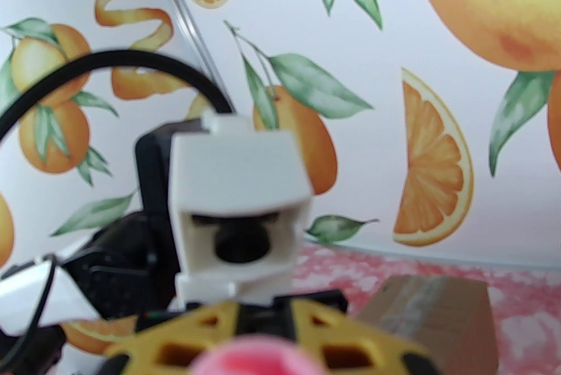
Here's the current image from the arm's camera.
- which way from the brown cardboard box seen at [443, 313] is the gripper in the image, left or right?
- left
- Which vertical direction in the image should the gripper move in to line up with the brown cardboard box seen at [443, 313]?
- down
